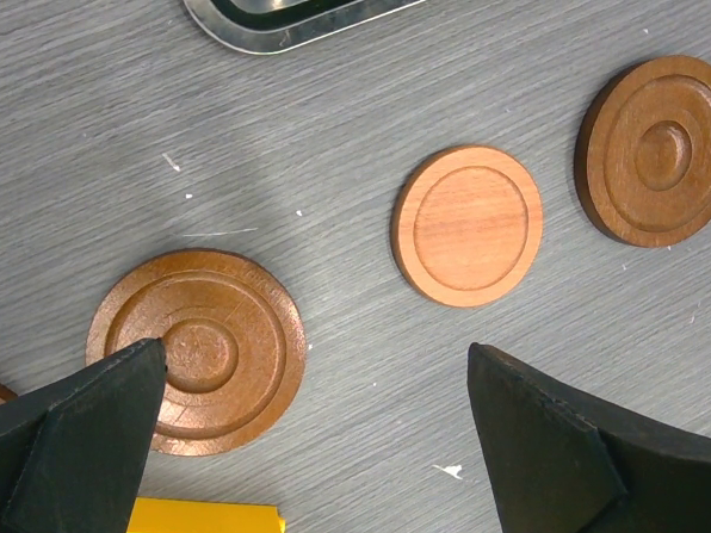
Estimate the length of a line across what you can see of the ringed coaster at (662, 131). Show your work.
Real size ≈ 10.8 cm
Opposite edges: (628, 242), (690, 57)
Apparent size = sqrt((690 - 628)^2 + (242 - 57)^2) = 195 px
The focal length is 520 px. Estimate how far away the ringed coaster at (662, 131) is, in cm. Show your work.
Distance from the camera = focal length * real size / apparent size = 520 * 10.8 / 195 = 28.8 cm
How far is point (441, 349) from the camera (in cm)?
30.5
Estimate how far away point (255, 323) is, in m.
0.27
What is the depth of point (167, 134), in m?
0.25
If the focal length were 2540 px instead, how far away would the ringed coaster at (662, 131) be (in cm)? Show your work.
Distance from the camera = focal length * real size / apparent size = 2540 * 10.8 / 195 = 140.7 cm
